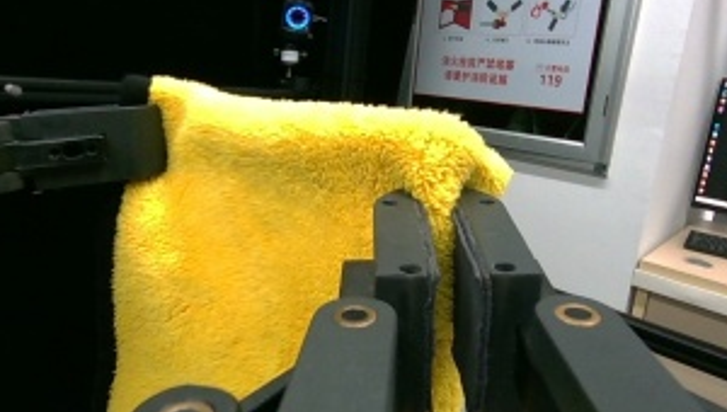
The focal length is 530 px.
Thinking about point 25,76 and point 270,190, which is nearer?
point 270,190

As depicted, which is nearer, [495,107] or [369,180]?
[369,180]

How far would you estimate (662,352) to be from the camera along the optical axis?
0.86m

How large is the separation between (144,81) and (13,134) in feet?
0.14

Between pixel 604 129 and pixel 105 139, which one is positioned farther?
pixel 604 129

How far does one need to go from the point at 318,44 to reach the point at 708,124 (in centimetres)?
105.8

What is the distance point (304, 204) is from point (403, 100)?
139.6cm

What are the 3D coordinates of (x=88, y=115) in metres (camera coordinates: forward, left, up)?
(0.165, 0.084, 0.028)

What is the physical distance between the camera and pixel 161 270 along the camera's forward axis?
0.588ft

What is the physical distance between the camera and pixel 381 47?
130.6 cm

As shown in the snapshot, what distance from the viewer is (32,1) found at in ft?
3.10

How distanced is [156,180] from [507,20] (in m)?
1.26

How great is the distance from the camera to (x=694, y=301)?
1075 millimetres

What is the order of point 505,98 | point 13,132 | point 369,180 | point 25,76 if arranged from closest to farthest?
point 369,180 → point 13,132 → point 25,76 → point 505,98

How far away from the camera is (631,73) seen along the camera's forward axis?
1.11 metres

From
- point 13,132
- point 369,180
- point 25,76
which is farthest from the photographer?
point 25,76

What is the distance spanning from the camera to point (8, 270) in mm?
1189

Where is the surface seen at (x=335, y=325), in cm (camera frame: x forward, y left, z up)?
(6.8, 0.3, -1.5)

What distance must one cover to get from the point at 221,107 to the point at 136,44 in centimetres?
104.6

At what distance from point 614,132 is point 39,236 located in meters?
1.31

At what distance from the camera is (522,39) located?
1264mm

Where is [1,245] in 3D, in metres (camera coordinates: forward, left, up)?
(1.160, 0.777, -0.086)

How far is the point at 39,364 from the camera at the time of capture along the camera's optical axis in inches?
51.08
